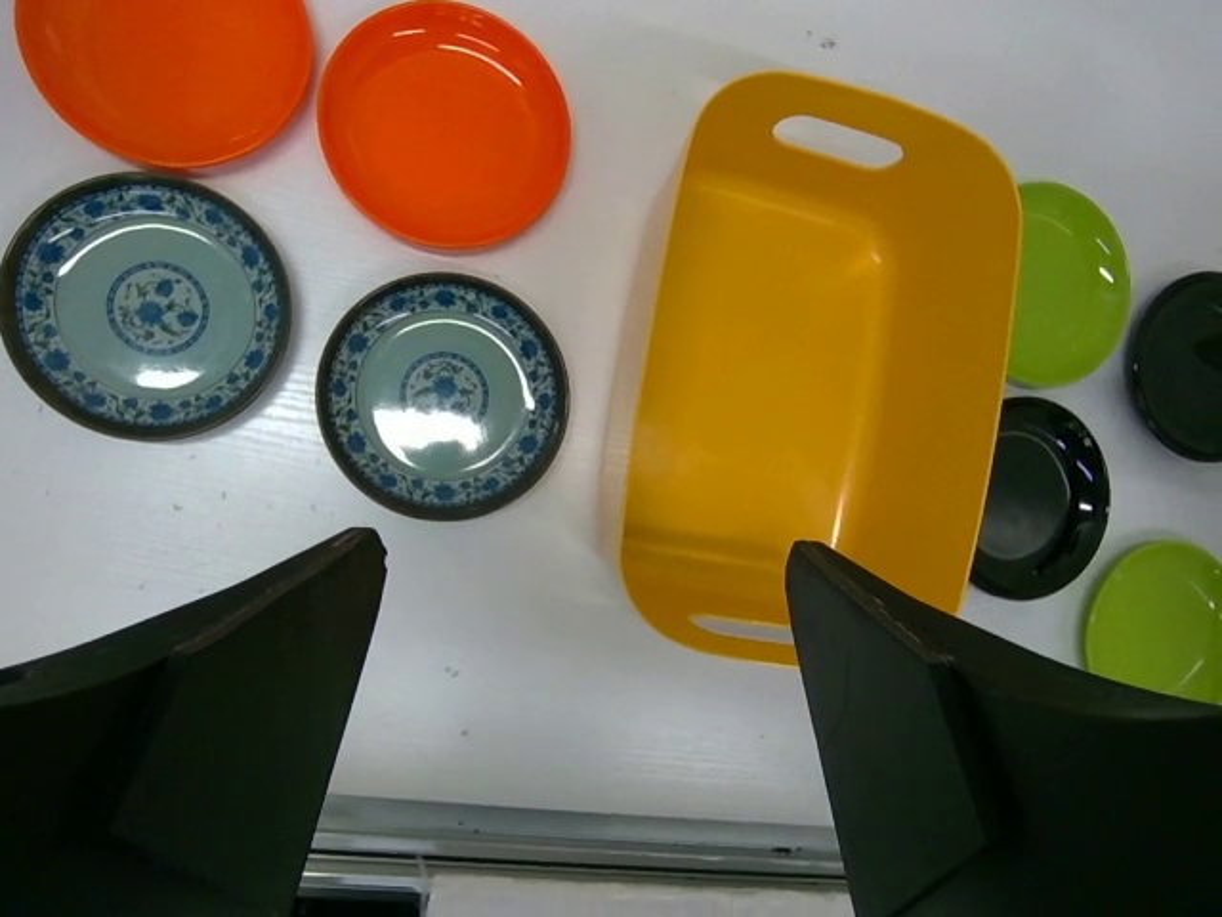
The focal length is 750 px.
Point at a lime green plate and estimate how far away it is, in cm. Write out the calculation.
Pixel: (1072, 314)
Edges: (1065, 383), (1078, 192)
Size in pixels = √((1078 − 1065)² + (383 − 192)²) = 191 px
True size ≈ 14.2 cm
Depth = focal length × true size ÷ size in pixels = 750 × 14.2 ÷ 191 = 55.8 cm
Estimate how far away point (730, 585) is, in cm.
50.5
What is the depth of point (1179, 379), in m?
0.583
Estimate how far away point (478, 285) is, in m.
0.460
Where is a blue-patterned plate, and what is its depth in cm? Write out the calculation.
Pixel: (142, 287)
Edges: (145, 174), (145, 438)
Size in pixels = 438 − 174 = 264 px
True size ≈ 14.9 cm
Depth = focal length × true size ÷ size in pixels = 750 × 14.9 ÷ 264 = 42.3 cm
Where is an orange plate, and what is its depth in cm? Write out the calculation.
Pixel: (443, 113)
Edges: (319, 124), (568, 124)
Size in pixels = 568 − 319 = 249 px
True size ≈ 14.9 cm
Depth = focal length × true size ÷ size in pixels = 750 × 14.9 ÷ 249 = 44.9 cm
